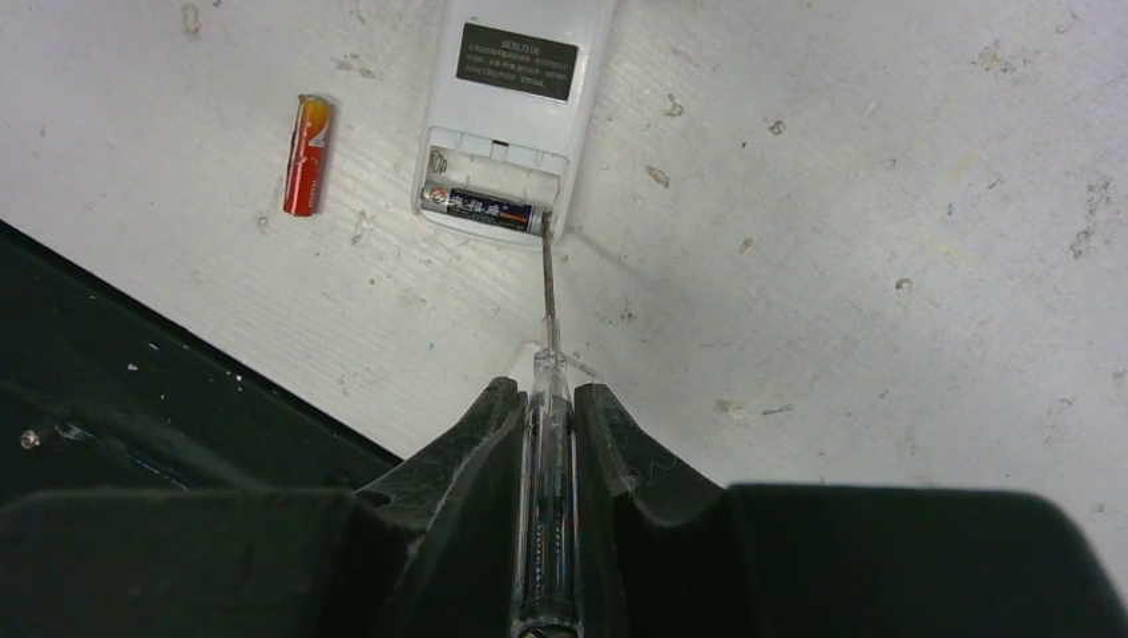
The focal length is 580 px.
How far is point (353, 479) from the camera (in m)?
0.252
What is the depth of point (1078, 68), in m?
0.195
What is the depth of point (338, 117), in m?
0.209
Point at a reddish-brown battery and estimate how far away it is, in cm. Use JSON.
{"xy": [315, 106], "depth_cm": 20.1}
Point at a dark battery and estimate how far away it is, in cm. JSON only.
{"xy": [467, 205], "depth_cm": 20.3}
